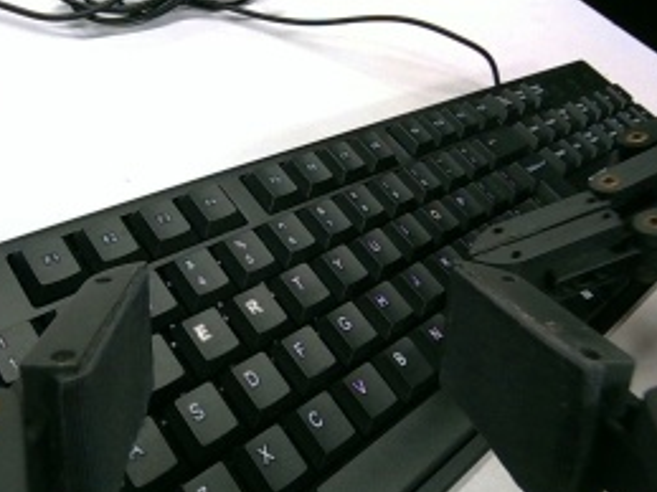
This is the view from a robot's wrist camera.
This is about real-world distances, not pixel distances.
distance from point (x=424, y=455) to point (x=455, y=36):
10.0 inches.
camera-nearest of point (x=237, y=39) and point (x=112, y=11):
Point (x=112, y=11).
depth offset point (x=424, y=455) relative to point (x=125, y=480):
1.5 inches.
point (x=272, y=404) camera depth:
5.9 inches.
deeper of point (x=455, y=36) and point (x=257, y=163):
Point (x=455, y=36).
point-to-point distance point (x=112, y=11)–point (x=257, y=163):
4.8 inches.
